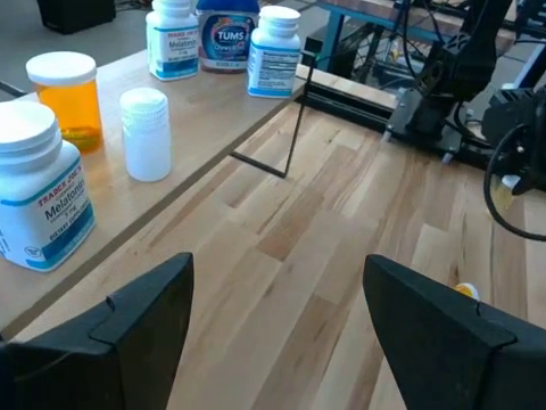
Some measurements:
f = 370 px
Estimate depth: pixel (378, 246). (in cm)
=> 46.8
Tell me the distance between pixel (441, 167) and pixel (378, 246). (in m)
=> 0.248
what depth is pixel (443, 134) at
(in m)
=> 0.659
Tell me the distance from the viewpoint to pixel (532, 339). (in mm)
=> 62
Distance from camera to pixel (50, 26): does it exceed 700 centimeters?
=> No
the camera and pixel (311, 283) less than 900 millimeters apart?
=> Yes
